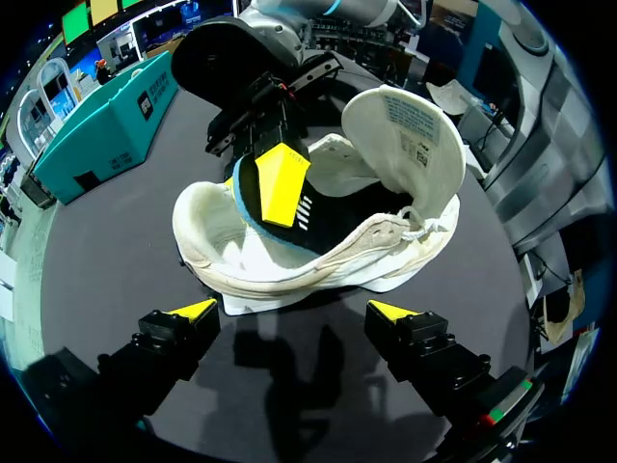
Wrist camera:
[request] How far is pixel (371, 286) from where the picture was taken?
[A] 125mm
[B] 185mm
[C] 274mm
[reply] [B]
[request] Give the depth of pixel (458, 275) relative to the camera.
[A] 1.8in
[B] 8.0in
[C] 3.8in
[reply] [B]
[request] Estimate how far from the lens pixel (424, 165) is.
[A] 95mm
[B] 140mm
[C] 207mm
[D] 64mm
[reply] [A]
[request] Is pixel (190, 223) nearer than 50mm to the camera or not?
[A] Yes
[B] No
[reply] [B]
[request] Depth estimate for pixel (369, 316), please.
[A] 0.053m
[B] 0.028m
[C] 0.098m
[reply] [C]
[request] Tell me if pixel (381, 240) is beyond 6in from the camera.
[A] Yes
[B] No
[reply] [B]
